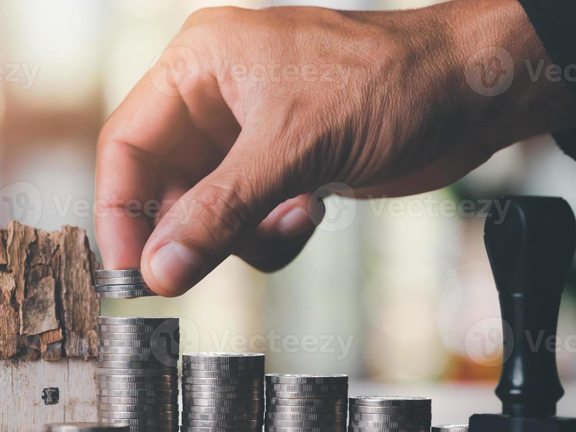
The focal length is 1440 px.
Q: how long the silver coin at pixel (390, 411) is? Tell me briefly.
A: About 2.4 centimetres.
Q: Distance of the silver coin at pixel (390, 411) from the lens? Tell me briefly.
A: Approximately 41.4 centimetres.
